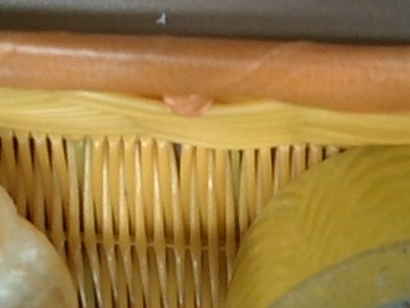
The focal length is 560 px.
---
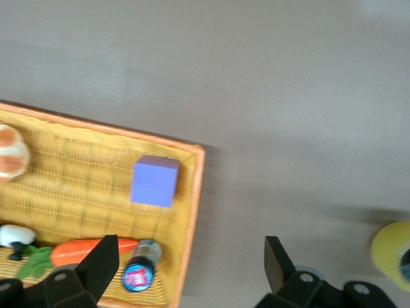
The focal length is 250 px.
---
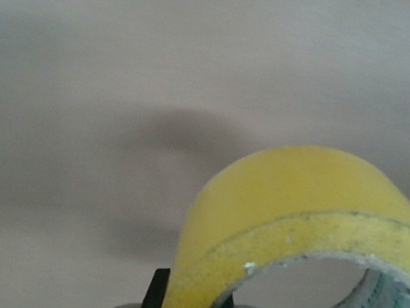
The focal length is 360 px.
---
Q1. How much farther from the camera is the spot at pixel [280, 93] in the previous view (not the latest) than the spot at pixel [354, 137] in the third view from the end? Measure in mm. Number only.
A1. 277

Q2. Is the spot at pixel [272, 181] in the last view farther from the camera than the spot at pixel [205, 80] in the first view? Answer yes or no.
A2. Yes

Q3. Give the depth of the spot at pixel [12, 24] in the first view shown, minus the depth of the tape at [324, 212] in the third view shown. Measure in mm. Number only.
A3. 65

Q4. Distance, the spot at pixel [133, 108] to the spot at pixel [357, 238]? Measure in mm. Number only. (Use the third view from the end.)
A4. 54

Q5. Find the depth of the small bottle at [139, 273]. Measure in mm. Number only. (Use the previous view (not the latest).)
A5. 359

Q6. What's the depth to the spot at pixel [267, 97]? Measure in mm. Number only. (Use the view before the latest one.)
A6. 413

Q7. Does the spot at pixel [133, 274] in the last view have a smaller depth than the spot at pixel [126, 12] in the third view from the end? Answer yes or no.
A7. No

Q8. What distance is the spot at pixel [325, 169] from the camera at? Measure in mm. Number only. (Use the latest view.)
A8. 125

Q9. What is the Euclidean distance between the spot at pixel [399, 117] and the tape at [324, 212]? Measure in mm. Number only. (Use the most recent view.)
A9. 198

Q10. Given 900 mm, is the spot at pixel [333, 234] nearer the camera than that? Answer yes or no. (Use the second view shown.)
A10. Yes

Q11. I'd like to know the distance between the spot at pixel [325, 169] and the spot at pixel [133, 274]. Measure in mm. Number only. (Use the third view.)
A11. 212

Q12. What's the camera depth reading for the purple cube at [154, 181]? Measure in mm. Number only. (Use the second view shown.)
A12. 357

